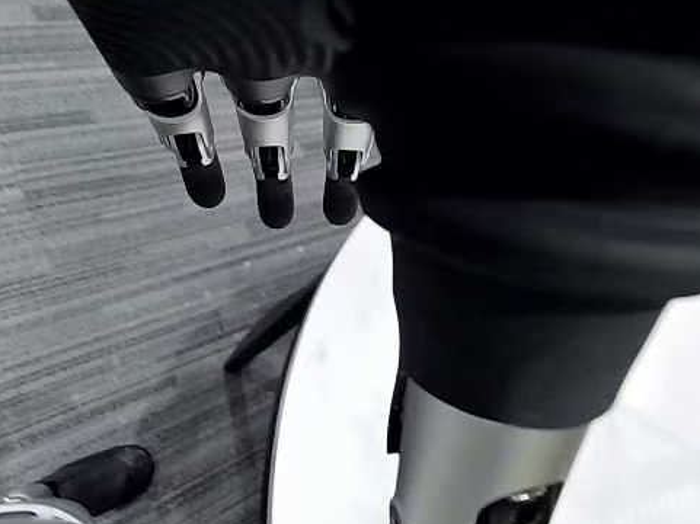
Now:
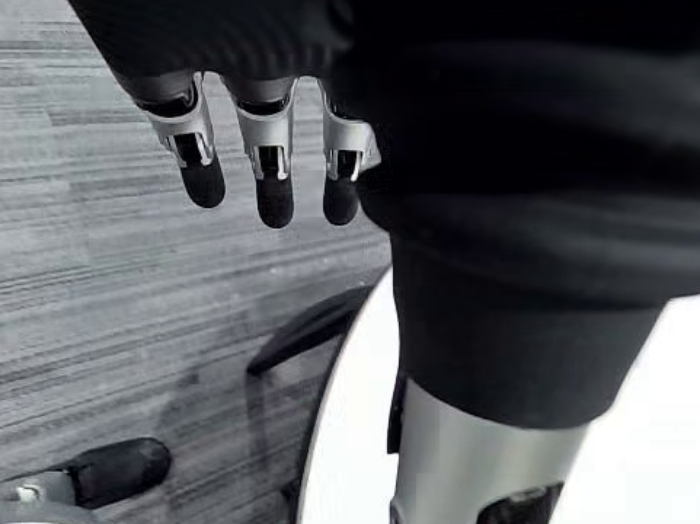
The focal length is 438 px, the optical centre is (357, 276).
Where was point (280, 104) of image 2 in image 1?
on the gripper
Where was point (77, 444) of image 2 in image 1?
[56, 458]
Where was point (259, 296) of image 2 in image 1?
[233, 291]
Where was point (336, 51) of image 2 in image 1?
on the gripper
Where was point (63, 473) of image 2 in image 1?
[44, 488]
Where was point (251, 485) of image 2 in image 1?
[240, 484]
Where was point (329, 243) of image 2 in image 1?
[302, 232]
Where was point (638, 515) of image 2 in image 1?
[623, 473]
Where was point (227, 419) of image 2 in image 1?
[209, 420]
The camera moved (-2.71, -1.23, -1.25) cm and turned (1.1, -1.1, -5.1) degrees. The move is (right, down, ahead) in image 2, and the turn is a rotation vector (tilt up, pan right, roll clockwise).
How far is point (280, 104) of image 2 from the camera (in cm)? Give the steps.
In image 1: it moves with the camera, so can't triangulate
Depth ≈ 14.2 cm
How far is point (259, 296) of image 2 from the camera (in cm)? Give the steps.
In image 1: (233, 291)
Lens distortion: small
Without the rotation = (233, 291) rotated by (-1.1, 1.1, 5.1) degrees = (241, 289)
Shift in x = 241 - 259 = -18 px
Pixels from centre = 241 - 357 = -116 px
Depth = (focal length · move right - pixels from centre · move ahead) / shift = (438 · (-2.71) - (-116) · (-1.25)) / (-18) = (-1186.98 - 145) / (-18) = -1331.98 / (-18) = 74.0 cm
